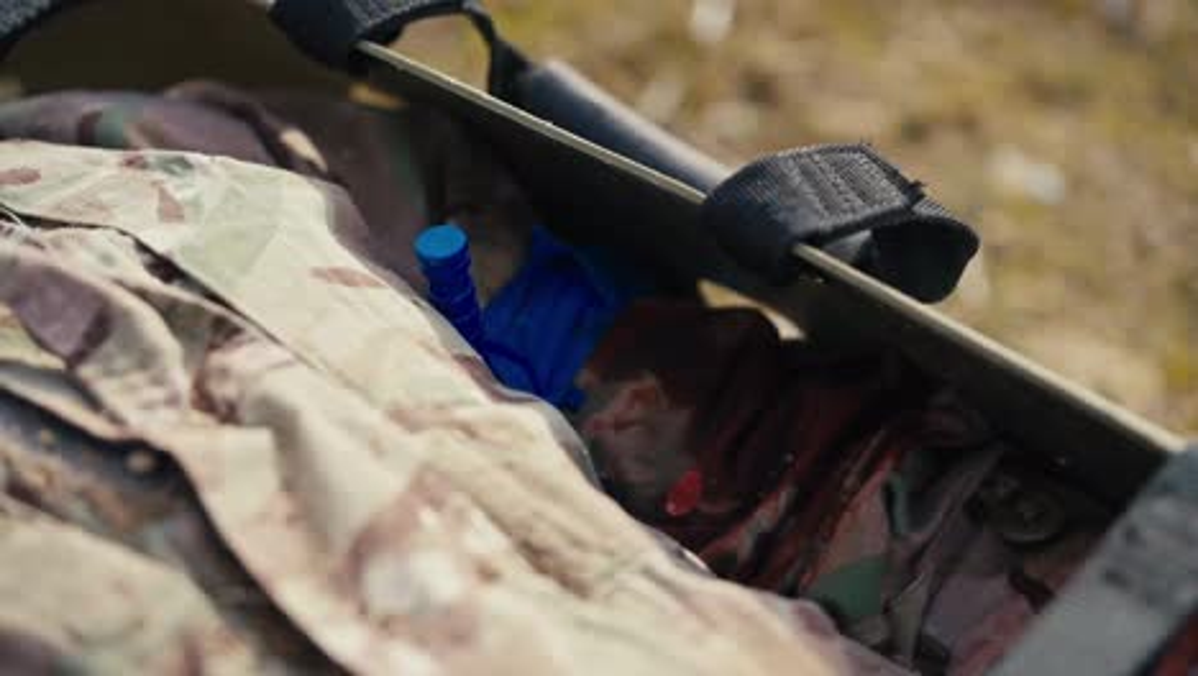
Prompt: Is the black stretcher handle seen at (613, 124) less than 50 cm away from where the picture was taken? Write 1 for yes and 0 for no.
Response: 0

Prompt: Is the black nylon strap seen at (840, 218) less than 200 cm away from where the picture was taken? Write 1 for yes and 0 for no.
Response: 1

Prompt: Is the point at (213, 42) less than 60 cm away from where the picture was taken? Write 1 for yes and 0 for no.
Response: 0

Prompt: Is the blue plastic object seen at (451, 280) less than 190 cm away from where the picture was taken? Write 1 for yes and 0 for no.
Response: 1

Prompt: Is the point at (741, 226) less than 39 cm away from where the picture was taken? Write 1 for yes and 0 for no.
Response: 0

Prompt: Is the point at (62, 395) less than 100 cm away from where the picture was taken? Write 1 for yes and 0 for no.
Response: 1

